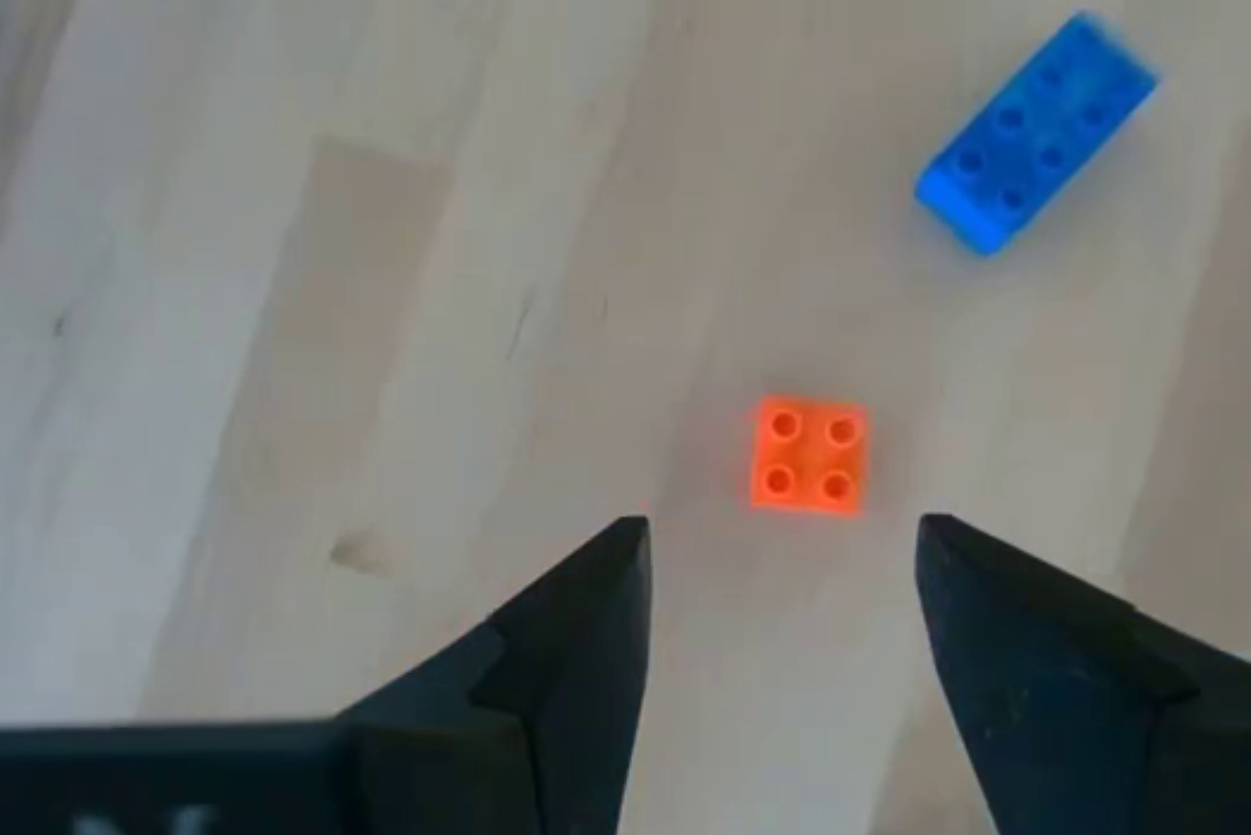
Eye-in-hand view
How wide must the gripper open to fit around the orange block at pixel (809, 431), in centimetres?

roughly 3.2 cm

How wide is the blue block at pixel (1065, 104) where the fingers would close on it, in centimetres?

roughly 3.1 cm

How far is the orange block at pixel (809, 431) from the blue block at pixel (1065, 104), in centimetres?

roughly 11.9 cm

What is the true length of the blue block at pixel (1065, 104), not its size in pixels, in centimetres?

roughly 6.9 cm

